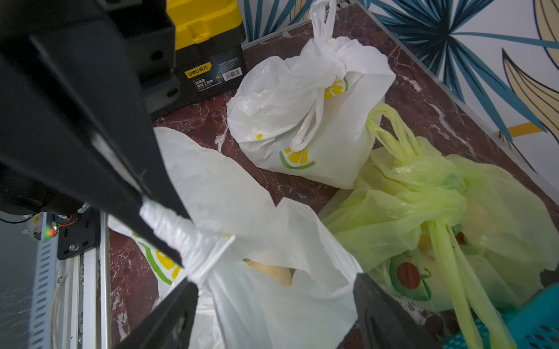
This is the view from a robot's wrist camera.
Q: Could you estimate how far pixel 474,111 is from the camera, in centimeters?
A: 39
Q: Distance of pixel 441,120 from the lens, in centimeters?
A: 37
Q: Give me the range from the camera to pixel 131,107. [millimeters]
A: 63
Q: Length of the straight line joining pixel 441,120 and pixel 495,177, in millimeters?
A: 229
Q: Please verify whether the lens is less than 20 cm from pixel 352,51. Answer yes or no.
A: no
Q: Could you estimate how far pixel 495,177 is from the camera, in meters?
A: 0.19
